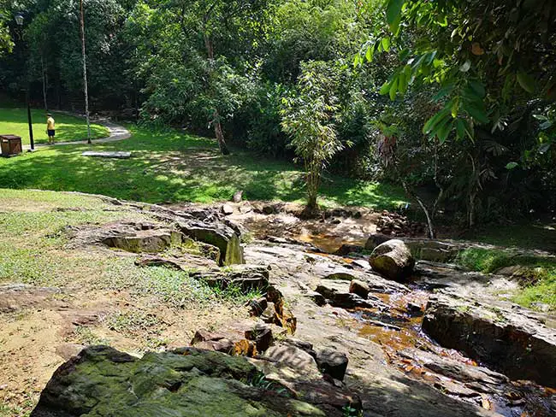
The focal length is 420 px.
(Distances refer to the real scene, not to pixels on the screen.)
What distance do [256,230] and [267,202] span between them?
2.39 metres

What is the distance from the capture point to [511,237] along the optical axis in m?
13.9

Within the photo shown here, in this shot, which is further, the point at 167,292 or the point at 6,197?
the point at 6,197

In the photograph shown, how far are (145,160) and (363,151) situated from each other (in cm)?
1047

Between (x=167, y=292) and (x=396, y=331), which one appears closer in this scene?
(x=167, y=292)

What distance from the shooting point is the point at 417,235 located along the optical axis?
49.2ft

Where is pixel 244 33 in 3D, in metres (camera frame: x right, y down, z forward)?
(-1.78, -9.23, 22.39)

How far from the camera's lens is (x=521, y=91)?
8.59ft

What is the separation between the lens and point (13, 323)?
3846 millimetres

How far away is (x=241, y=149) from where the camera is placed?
2519 cm

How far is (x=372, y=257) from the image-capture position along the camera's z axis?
10.7 metres

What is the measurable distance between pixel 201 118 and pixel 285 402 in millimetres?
24593

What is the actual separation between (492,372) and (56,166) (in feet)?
56.8

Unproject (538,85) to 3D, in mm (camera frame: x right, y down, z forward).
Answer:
(1583, -746, 2580)

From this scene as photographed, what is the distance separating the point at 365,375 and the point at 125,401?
120 inches

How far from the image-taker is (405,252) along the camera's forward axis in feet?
34.2

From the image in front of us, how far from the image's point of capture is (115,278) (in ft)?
17.0

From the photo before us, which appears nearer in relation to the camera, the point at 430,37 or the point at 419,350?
the point at 430,37

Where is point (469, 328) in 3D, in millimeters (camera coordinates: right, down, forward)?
(2854, 1794, 6336)

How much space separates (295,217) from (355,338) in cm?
1032

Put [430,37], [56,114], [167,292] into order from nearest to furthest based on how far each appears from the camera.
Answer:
[430,37]
[167,292]
[56,114]

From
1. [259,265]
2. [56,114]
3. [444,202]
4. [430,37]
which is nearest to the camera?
[430,37]

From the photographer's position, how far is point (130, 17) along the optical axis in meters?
24.5
